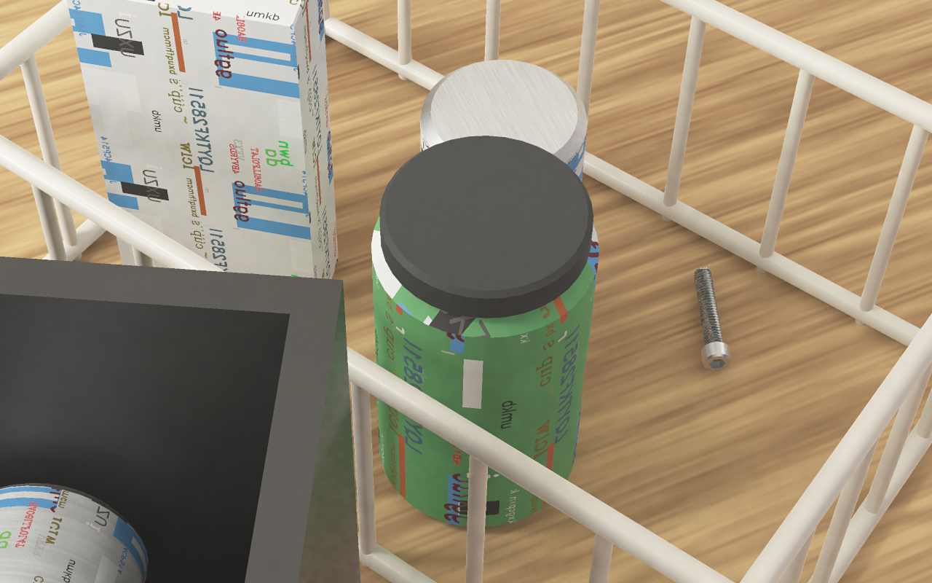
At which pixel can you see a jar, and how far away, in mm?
[483, 314], 625 mm

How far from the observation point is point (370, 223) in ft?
2.75

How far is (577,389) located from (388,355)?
2.98 inches

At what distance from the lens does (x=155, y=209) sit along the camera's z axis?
76.1 cm

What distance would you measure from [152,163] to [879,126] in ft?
1.18

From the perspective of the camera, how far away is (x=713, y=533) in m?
0.74

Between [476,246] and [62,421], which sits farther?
[476,246]

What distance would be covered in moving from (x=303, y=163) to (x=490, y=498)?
152 millimetres

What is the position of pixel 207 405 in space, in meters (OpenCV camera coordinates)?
(-0.081, 0.036, 0.568)

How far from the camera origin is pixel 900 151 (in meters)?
0.87

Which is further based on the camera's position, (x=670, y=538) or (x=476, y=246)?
(x=670, y=538)

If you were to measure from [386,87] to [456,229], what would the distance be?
271 millimetres

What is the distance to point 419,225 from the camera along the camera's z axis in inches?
25.01

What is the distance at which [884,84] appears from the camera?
70.7 cm

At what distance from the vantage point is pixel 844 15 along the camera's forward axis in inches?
36.54

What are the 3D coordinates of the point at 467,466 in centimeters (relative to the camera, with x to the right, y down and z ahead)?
(0.1, 6.7, 69.6)

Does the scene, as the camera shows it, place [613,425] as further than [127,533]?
Yes

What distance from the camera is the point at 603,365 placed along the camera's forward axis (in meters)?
0.79
